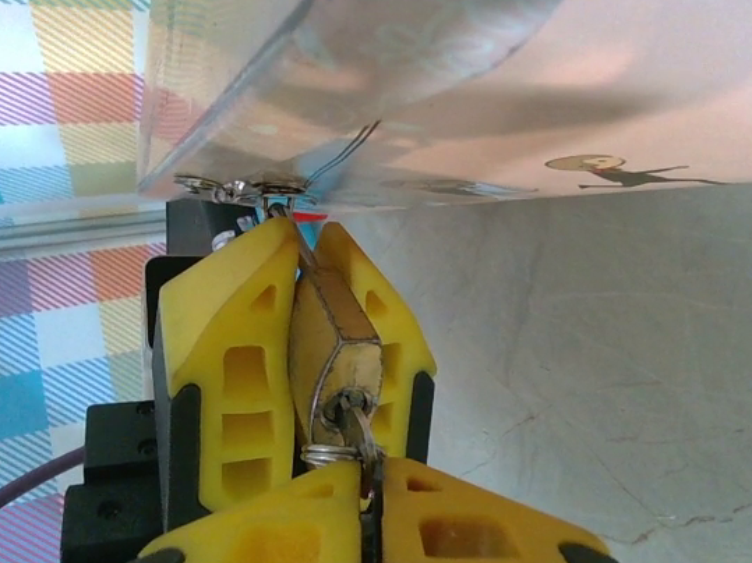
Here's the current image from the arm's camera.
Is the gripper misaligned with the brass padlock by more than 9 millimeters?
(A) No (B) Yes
B
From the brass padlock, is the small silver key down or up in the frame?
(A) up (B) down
B
